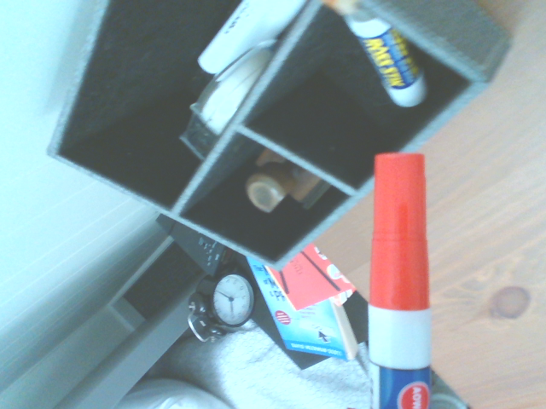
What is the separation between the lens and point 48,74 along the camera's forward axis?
290 mm

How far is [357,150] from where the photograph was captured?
0.299 m

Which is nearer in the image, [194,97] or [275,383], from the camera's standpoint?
[194,97]

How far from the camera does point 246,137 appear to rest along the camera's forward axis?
299 mm

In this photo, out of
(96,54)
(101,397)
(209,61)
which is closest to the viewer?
(96,54)

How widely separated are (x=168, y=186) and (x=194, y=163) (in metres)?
0.032

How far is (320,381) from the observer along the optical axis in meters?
1.021

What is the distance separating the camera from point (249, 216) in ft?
1.143

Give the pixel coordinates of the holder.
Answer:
(275,84)

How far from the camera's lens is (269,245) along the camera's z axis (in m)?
0.342

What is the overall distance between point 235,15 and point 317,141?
104 millimetres

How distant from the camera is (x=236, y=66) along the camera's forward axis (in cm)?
29.1

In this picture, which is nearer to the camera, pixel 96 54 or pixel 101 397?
pixel 96 54

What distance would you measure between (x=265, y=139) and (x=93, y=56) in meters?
0.093

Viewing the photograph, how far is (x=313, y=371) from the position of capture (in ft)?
3.338

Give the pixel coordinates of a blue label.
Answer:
(388, 60)

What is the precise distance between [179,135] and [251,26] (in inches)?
3.57

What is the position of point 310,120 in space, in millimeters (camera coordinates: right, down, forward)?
(20, -45, 295)

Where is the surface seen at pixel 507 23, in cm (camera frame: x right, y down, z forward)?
(11.6, -8.8, 26.1)
